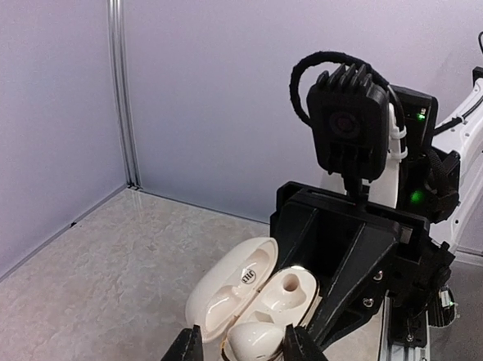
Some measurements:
**Raising the minimum range of a depth filter until one of the green light at <417, 196> or the earbud at <253, 342> is dropped, which goes first?**
the earbud

**If the photo is rotated 180 degrees, on which side of the green light at <417, 196> does the earbud at <253, 342> appear, right or left?**
right

**If you rotated the image a half turn, which side of the earbud at <253, 342> would the green light at <417, 196> be on, left or right?**
left

**With y pointing up, when moving the mouse from the green light at <417, 196> to the earbud at <253, 342>, is the vertical offset positive or negative?**
negative

